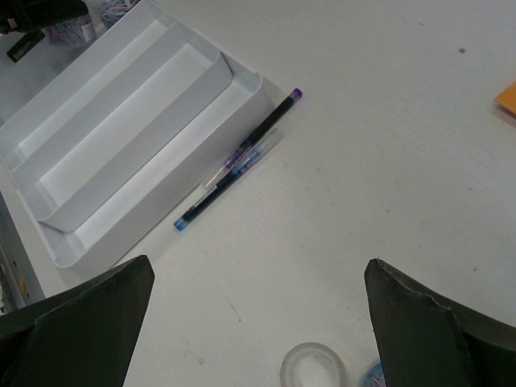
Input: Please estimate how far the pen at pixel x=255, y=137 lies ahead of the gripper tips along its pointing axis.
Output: 9.4 inches
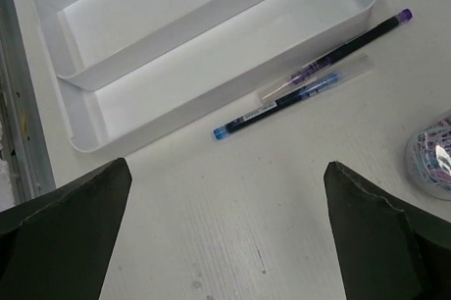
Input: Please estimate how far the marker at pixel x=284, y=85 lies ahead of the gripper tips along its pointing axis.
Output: 5.9 inches
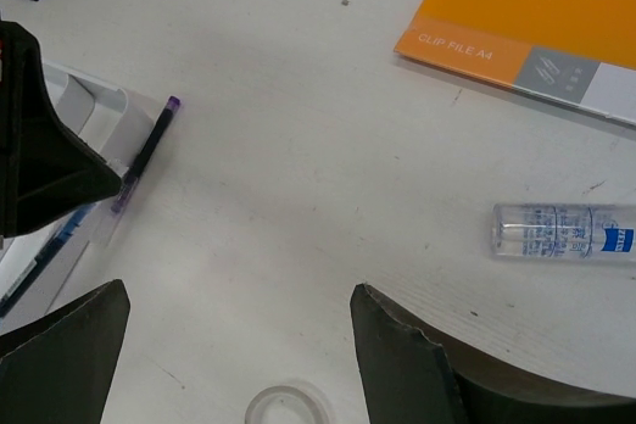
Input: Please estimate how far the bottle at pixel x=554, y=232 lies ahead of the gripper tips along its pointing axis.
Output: 3.8 inches
